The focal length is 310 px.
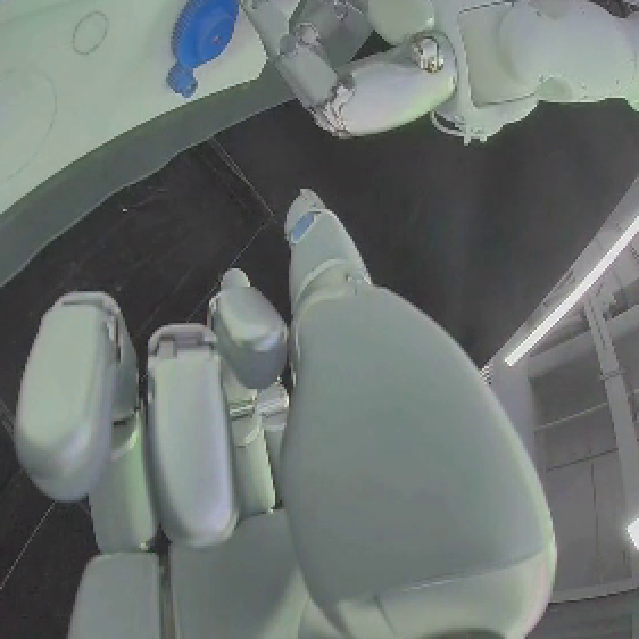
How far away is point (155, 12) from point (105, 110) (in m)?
0.070

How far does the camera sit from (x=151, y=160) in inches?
11.52

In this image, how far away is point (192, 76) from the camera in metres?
0.220

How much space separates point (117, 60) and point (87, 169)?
0.283ft

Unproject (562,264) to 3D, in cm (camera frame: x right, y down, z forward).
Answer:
(83.1, -15.2, 85.3)

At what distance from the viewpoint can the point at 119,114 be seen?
0.648 feet

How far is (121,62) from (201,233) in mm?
635

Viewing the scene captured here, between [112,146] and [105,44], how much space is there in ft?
0.305

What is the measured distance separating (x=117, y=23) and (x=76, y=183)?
118 millimetres

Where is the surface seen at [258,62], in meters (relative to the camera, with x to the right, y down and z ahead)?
(-0.078, -0.256, 0.331)

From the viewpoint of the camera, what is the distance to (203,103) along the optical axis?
0.301m

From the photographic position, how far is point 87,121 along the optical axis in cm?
17.0

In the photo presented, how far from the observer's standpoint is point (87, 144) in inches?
7.34

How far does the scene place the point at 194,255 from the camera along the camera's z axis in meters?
0.760

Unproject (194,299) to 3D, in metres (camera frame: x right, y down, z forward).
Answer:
(-0.325, -0.043, 0.764)

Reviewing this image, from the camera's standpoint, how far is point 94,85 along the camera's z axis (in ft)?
0.501

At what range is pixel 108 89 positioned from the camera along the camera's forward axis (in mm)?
167
